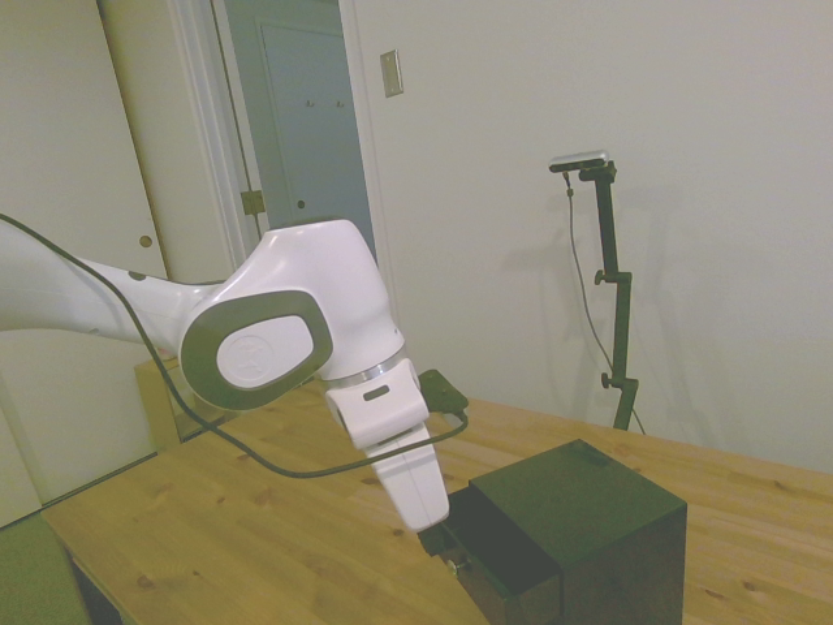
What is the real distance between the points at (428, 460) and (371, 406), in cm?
6.0
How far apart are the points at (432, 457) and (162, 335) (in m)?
0.266
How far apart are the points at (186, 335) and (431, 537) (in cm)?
30.0
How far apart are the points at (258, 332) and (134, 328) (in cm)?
15.2
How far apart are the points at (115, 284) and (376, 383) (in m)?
0.238
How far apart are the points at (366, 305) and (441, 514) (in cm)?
17.5
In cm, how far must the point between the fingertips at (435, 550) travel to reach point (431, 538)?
2.5
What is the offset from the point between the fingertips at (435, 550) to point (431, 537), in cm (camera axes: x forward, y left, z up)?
-1.6, 0.4, 2.0
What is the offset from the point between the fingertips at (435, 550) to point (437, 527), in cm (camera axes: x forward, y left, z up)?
-1.8, -0.2, 3.0
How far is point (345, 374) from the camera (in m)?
0.421
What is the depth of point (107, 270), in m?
0.433
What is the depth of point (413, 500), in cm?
38.8
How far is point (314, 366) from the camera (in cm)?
39.2
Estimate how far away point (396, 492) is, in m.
0.385
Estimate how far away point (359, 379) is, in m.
0.421
